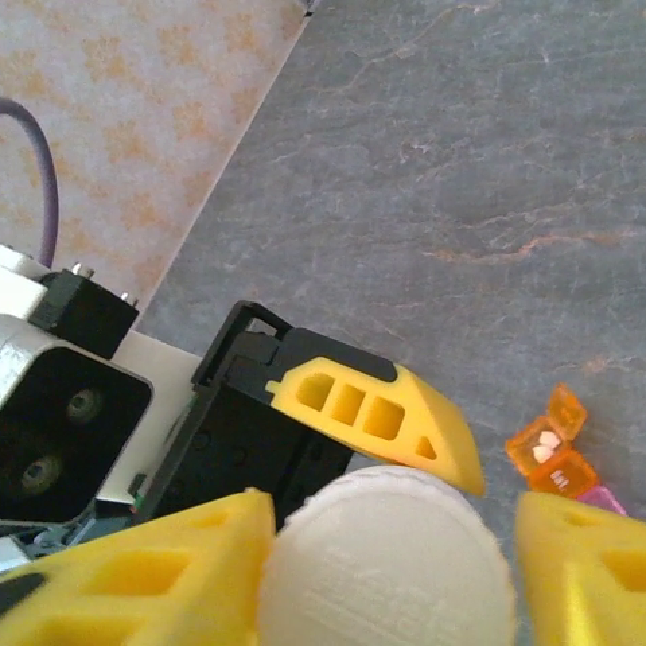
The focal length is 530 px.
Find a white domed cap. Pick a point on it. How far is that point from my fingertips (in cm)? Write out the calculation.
Where the fingertips would meet: pixel (396, 516), depth ≈ 9.3 cm
White domed cap: pixel (386, 559), depth ≈ 8.2 cm
Forward = object depth − fingertip depth = 8.2 − 9.3 = -1.1 cm
Right of the fingertips ≈ -0.2 cm
Down from the fingertips ≈ 0.2 cm
Straight-line distance = √(forward² + right² + down²) = √((-1.1)² + (-0.2)² + 0.2²) = 1.1 cm
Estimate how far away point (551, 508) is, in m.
0.081
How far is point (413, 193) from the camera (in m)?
0.517
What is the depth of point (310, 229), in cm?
57.8
